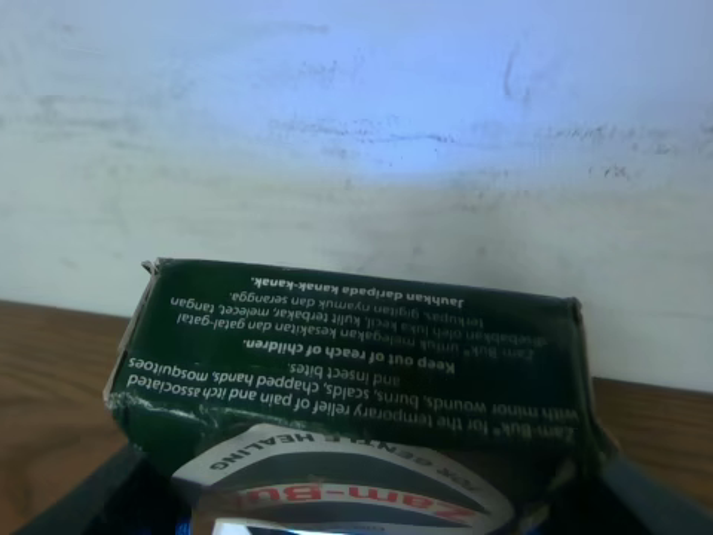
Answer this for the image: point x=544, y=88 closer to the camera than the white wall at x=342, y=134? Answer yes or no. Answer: Yes
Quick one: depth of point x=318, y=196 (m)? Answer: 0.226
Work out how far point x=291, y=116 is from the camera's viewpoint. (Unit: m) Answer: 0.201
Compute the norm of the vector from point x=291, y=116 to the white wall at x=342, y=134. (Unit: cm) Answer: 2.2
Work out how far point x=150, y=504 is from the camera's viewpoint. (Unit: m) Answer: 0.063
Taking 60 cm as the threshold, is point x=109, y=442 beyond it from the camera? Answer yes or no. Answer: No
